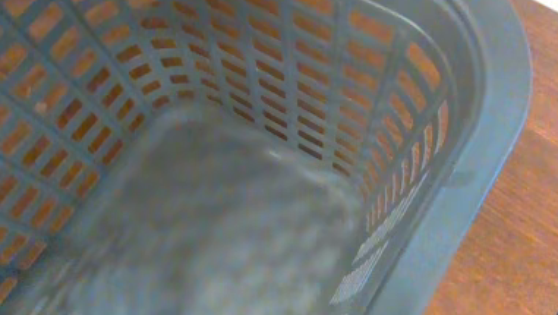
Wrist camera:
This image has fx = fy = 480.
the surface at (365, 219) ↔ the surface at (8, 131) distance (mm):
279
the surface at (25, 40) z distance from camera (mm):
316
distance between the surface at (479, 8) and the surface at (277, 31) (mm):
168
